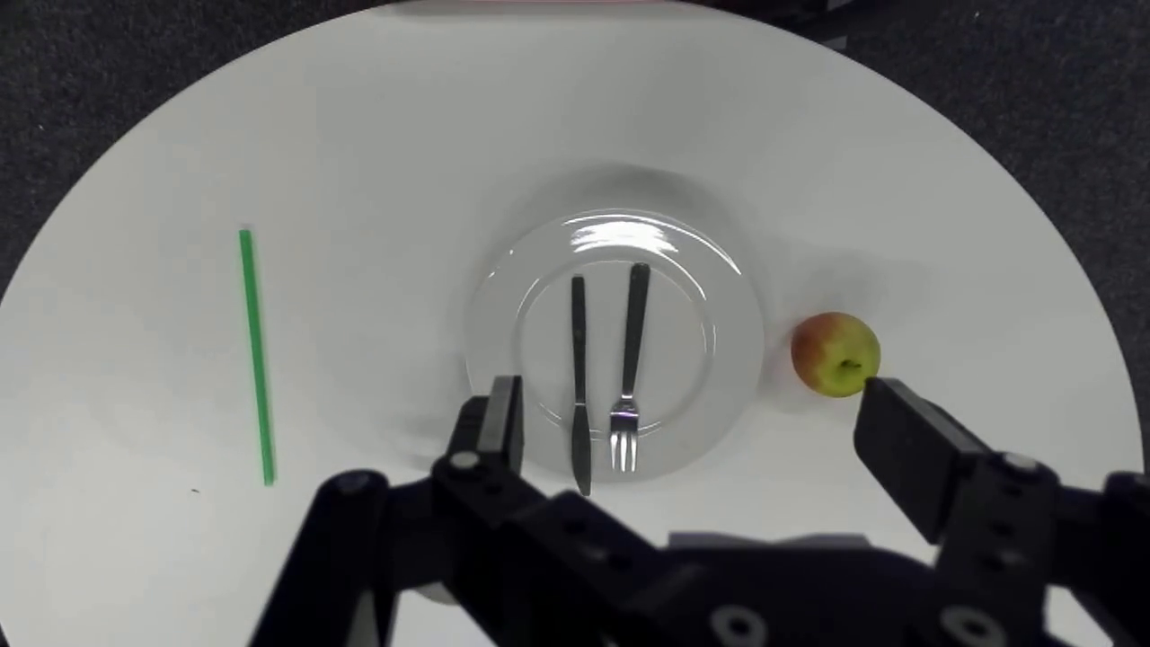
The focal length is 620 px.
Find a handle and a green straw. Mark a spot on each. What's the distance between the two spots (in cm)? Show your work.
Handle: pixel (641, 270), depth ~ 51.3 cm
Green straw: pixel (245, 232), depth ~ 52.2 cm
Difference across the image ~ 33.6 cm
Depth difference = 52.2 - 51.3 = 0.9 cm
Total distance = sqrt(difference across the image**2 + depth difference**2) = sqrt(33.6**2 + 0.9**2) = 33.6 cm
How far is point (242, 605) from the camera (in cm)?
65.0
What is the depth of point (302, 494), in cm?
60.5
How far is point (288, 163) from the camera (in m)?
0.504
